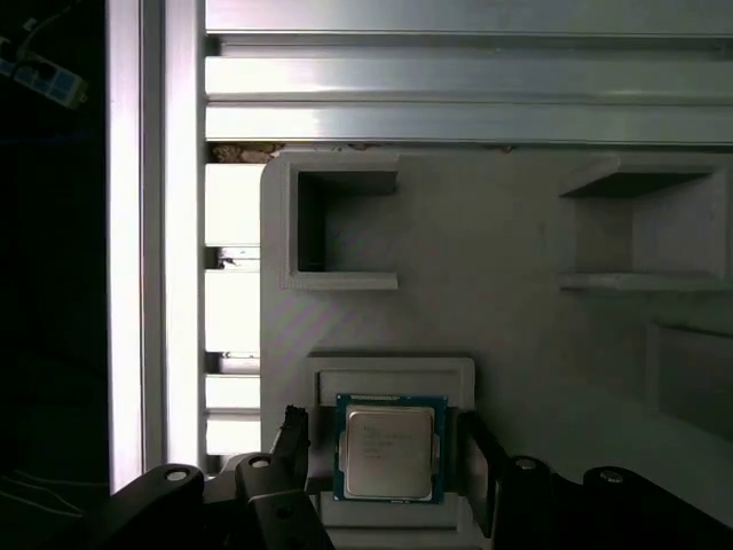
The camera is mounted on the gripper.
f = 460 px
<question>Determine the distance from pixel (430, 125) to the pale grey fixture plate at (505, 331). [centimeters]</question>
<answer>Roughly 8.2 cm.</answer>
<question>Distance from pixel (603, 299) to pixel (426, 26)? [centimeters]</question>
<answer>Roughly 12.0 cm.</answer>
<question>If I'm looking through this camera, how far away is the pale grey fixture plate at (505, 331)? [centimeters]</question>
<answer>Depth: 16.5 cm.</answer>
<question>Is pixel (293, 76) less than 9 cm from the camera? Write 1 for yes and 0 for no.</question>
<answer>0</answer>
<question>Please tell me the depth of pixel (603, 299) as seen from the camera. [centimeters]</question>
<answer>It's about 16.4 cm away.</answer>
